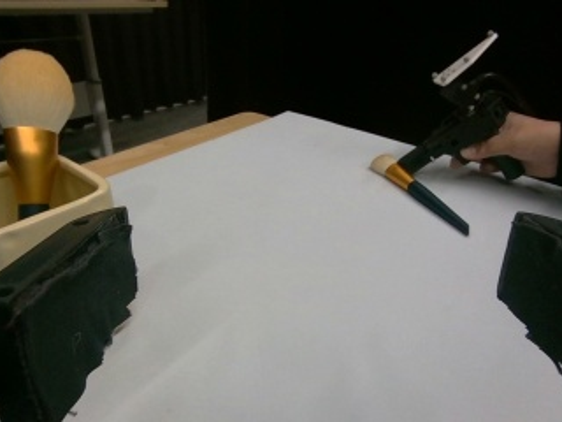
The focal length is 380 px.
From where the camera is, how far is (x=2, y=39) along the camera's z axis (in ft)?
5.111

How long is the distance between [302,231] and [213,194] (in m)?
0.119

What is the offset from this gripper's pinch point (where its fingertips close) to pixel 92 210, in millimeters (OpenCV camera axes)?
(-115, -7, 97)

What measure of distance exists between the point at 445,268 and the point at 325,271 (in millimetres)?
113

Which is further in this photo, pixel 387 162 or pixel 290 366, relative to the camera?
pixel 387 162

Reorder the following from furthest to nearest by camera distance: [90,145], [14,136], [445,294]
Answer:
[90,145]
[445,294]
[14,136]

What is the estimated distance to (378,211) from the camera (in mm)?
427

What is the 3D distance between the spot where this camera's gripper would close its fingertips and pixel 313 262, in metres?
0.237

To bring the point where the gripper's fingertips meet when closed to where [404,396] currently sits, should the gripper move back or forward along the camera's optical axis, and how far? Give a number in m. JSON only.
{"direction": "forward", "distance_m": 0.126}

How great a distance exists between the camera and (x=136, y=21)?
2120 millimetres

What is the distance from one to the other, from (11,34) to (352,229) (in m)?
1.846

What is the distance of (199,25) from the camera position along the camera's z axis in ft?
8.102

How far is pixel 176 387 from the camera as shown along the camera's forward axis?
0.233 metres

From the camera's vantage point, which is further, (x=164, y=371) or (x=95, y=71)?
(x=95, y=71)

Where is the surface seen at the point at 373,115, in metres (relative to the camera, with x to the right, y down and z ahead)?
(0.263, -0.274, 1.087)

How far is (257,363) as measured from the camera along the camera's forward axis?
0.253 metres

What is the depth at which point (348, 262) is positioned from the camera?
0.348m

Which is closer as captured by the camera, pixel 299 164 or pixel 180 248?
pixel 180 248

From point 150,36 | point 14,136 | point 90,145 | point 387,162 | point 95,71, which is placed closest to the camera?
point 14,136

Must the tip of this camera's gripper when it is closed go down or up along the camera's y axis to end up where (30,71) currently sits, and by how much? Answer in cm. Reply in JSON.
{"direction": "up", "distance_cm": 9.0}

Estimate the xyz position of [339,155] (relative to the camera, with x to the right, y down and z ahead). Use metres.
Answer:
(0.086, -0.081, 0.556)

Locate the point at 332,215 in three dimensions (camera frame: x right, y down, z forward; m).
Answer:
(0.057, 0.005, 0.416)

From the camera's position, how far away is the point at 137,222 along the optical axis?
38.1 centimetres

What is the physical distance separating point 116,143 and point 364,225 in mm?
1955

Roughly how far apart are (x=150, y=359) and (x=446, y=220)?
12.97 inches

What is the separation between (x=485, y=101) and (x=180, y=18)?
7.691 feet

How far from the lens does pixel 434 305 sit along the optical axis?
31.0cm
